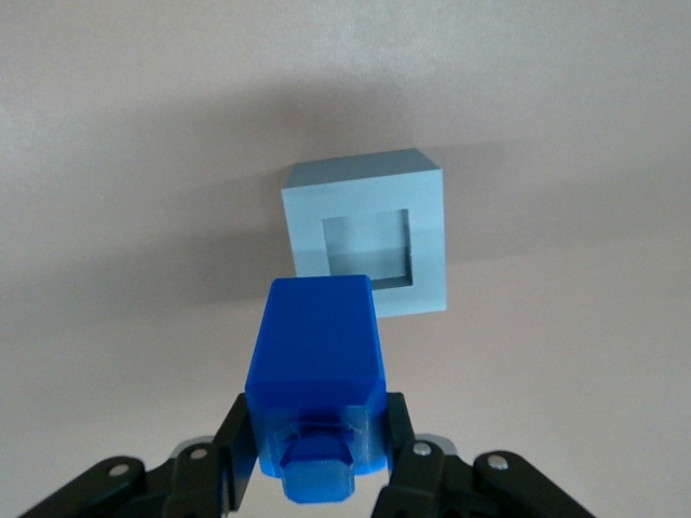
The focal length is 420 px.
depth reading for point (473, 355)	37.6 centimetres
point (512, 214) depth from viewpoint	32.3 centimetres
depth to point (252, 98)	28.5 centimetres
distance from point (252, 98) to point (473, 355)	28.1 centimetres
